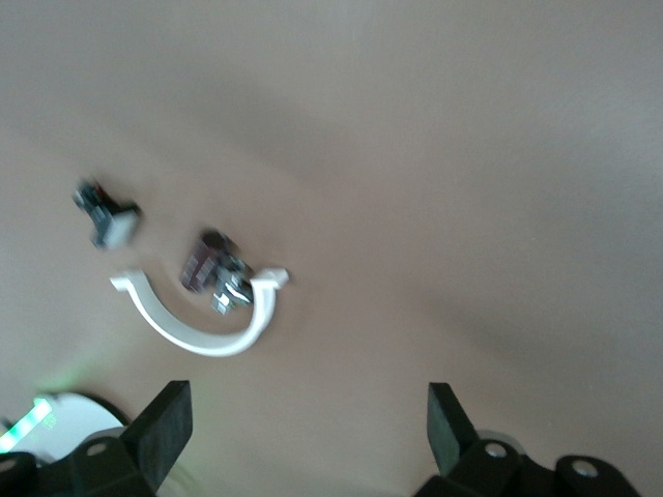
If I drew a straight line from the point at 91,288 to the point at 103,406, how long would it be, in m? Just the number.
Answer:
0.201
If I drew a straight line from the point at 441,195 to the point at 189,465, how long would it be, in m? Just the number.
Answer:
0.523
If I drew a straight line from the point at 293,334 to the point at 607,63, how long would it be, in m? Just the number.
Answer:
0.339
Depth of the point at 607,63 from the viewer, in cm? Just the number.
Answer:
25.2
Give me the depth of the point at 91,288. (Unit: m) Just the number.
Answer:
0.470
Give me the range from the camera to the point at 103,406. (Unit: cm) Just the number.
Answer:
56.1
